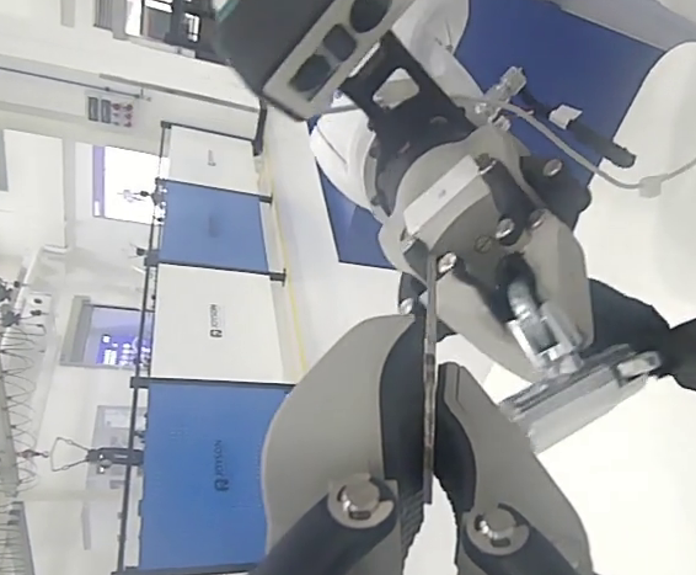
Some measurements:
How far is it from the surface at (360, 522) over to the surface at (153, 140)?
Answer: ~7236 mm
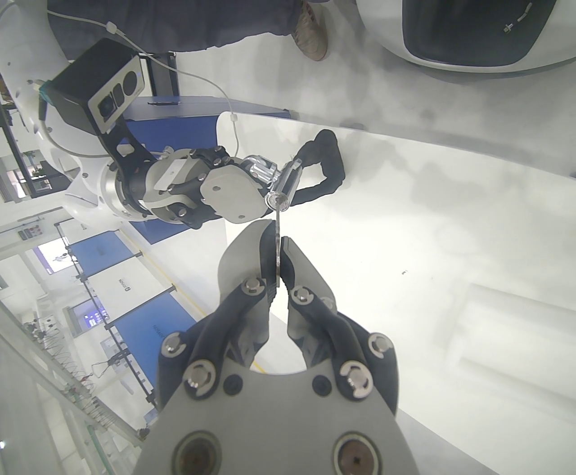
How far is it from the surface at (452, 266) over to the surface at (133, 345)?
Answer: ~3939 mm
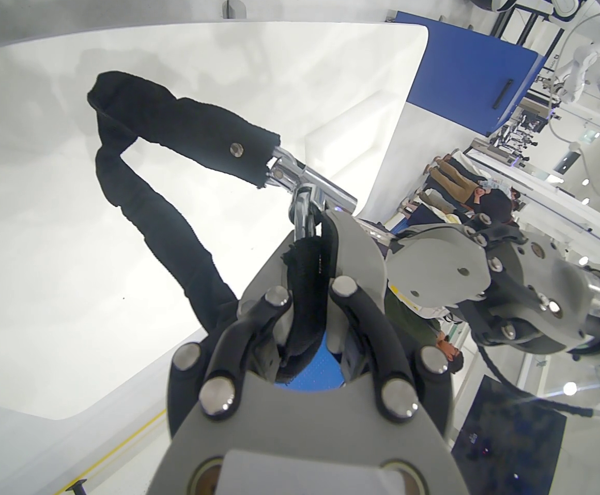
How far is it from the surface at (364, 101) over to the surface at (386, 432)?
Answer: ~562 mm
